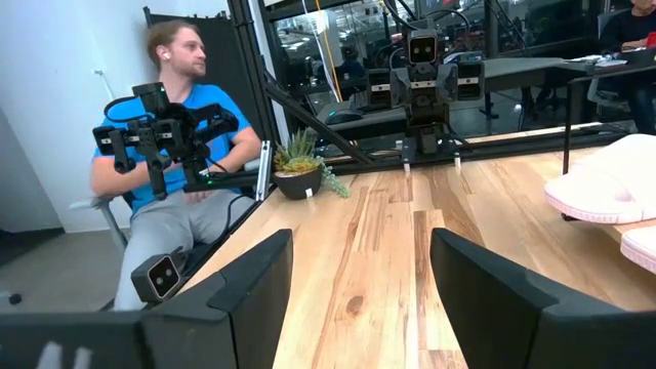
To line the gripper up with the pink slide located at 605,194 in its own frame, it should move 0.282m to the right and 0.079m down.
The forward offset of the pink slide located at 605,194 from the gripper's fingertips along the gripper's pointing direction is 0.237m.
